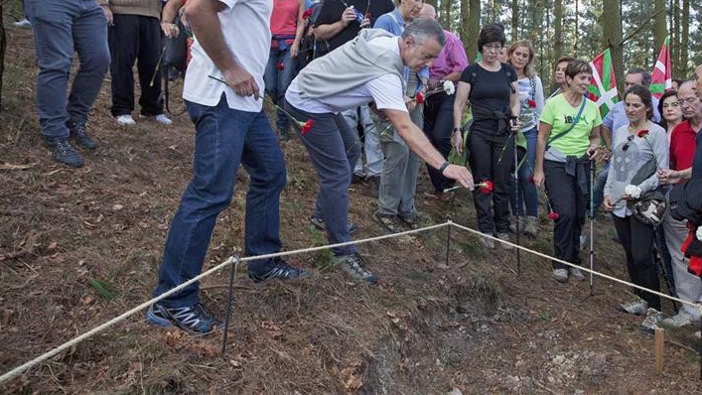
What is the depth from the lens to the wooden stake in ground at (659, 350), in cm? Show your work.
Edges: (659, 327), (659, 373)
Physical span across the view ≈ 32.5 cm
Span in the image = 373 − 327 = 46 px
Focal length ≈ 570 px
Depth = focal length × physical span / span in the image = 570 × 32.5 / 46 = 402.7 cm
